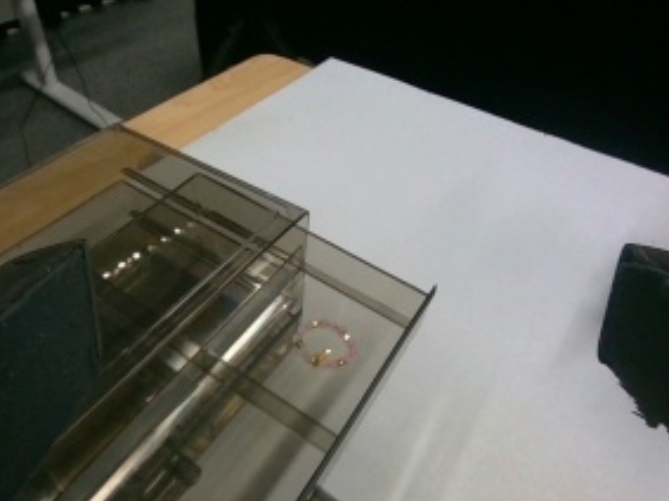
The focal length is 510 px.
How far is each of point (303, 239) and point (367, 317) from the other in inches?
1.89

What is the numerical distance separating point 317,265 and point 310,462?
9.0 centimetres

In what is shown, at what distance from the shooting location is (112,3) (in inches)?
89.08

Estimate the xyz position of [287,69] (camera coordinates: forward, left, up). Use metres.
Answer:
(0.611, 0.057, 0.218)

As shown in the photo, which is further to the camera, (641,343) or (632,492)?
(632,492)

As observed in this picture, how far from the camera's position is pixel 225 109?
0.54m

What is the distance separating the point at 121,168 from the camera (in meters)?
0.29

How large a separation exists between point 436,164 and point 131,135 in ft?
0.90

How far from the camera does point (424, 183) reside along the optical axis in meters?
0.44

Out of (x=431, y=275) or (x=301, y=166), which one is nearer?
(x=431, y=275)

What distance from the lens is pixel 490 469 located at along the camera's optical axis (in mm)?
274

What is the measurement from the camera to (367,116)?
51.0 centimetres

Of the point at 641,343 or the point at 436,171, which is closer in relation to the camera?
the point at 641,343

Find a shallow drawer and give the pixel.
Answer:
(355, 384)

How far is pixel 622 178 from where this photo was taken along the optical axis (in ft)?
1.55

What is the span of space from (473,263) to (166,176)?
224mm

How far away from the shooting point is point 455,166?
1.517 ft

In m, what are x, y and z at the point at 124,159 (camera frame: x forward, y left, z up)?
(0.290, 0.122, 0.053)
